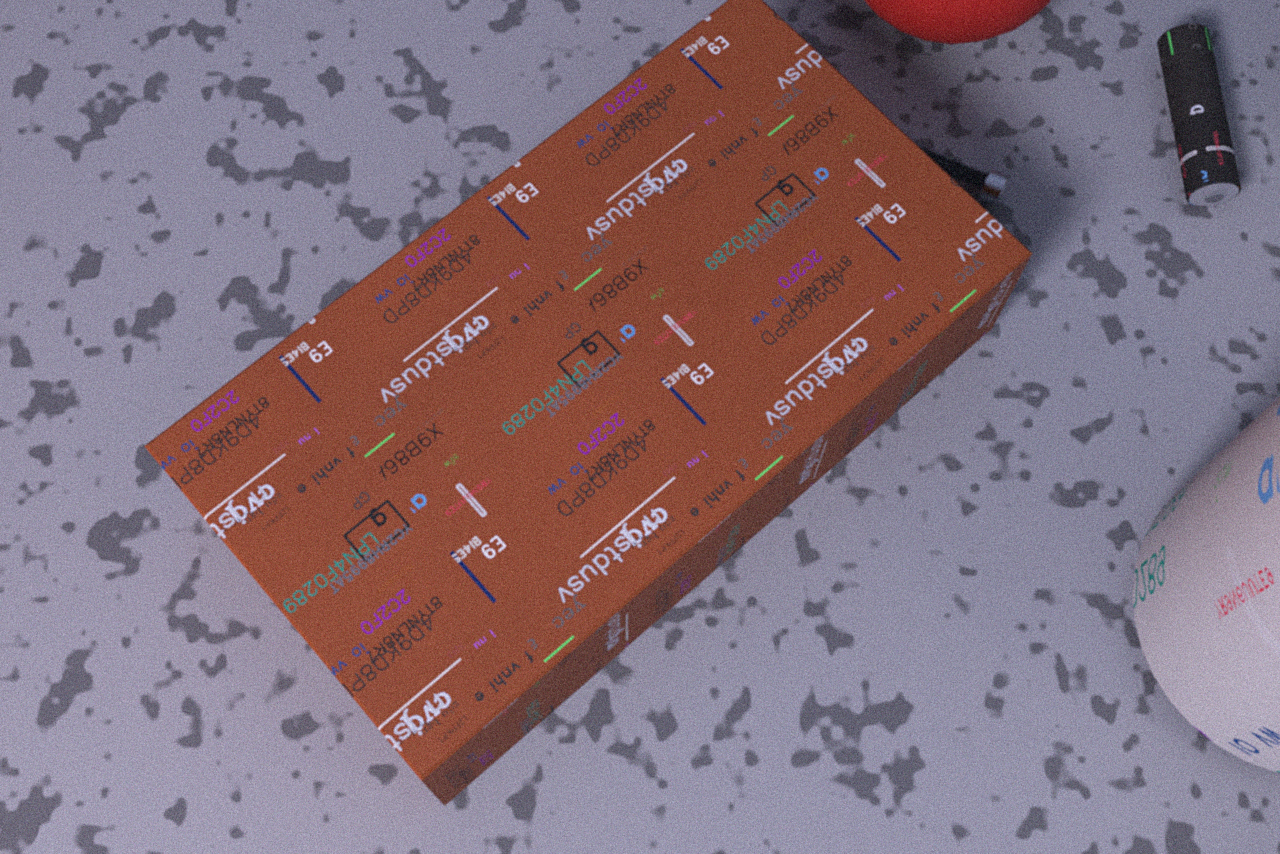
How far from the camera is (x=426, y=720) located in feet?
1.134

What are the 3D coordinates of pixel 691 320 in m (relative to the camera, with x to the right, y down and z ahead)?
(0.012, -0.025, 0.378)

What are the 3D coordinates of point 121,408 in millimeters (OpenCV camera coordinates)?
(-136, -5, 420)

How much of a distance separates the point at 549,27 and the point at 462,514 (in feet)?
0.549

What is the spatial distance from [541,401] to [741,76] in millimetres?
99

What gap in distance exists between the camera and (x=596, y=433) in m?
0.368

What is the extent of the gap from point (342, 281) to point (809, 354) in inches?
5.31

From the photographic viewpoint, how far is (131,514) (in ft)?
1.346

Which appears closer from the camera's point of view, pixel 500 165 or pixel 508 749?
pixel 508 749

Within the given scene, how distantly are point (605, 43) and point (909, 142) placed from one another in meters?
0.107

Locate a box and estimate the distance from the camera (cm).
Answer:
[591, 385], 37.2 cm

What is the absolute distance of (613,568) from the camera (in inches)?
14.07

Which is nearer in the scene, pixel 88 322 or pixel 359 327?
pixel 359 327

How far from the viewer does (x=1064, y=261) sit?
436 millimetres

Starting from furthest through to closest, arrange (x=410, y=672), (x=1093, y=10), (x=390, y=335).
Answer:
(x=1093, y=10), (x=390, y=335), (x=410, y=672)

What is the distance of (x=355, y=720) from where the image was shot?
0.393 m

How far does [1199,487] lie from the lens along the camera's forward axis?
365mm

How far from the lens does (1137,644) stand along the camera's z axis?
0.400 m
